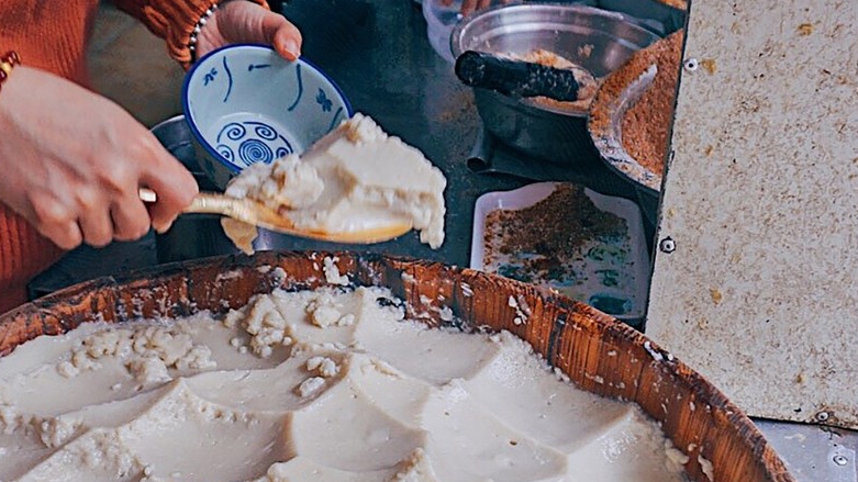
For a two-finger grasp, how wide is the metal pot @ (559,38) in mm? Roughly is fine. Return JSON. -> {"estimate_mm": 171}
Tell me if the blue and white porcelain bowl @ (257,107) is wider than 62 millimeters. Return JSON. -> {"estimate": true}
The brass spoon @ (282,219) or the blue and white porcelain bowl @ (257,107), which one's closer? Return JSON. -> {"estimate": "brass spoon"}
